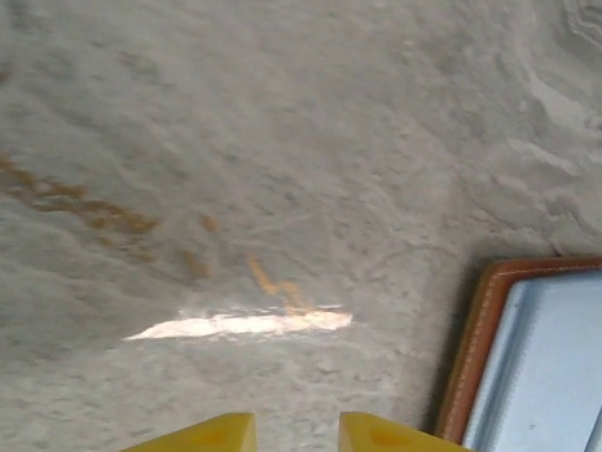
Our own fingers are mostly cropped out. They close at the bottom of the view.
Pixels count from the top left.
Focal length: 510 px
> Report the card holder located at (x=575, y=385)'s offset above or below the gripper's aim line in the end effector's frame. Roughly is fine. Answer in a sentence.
The TCP, moving up or down in gripper coordinates to center on the card holder located at (x=575, y=385), needs to go 4 cm down.
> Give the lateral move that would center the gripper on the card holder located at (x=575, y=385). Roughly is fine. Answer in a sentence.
Laterally, the card holder located at (x=575, y=385) lies away from the gripper tips by 9 cm to the right.
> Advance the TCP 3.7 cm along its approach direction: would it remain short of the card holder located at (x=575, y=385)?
yes
